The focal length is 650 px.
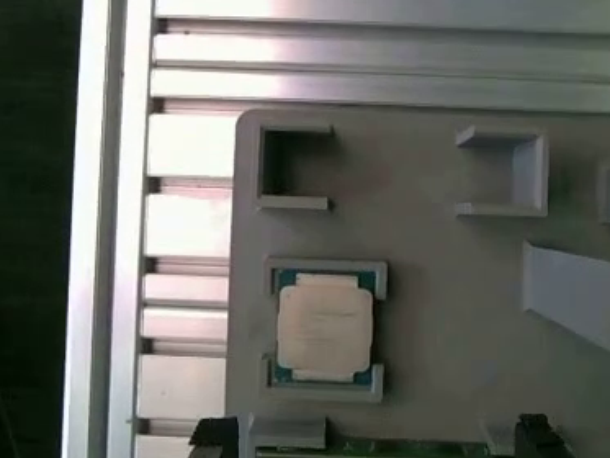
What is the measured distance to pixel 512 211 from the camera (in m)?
0.271

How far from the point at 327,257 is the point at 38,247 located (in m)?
1.012

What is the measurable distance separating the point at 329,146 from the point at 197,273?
3.60 inches

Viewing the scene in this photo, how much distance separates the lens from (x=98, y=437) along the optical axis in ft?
1.097

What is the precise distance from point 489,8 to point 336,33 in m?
0.078

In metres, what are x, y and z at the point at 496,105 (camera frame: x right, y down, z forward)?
(0.095, -0.061, 0.313)

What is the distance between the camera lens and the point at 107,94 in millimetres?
325

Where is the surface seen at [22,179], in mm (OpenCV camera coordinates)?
(-514, -92, 1199)

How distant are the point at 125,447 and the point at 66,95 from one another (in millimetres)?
987

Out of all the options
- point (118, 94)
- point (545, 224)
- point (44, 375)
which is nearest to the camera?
point (545, 224)

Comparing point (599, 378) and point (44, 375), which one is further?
point (44, 375)

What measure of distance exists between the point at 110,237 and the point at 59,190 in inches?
36.66

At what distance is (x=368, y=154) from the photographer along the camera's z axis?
1.025 feet

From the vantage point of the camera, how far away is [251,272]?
31.7 cm

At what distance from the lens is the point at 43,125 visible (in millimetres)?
1193

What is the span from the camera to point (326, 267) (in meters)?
0.303

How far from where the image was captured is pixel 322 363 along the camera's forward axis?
0.303 m

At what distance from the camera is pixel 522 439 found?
0.459 ft

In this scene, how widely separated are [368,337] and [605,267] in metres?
0.119

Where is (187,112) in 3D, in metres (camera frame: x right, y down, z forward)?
(-0.059, -0.059, 0.326)

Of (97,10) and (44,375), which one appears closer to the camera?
(97,10)

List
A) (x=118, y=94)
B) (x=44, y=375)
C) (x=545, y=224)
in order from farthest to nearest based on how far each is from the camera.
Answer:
1. (x=44, y=375)
2. (x=118, y=94)
3. (x=545, y=224)
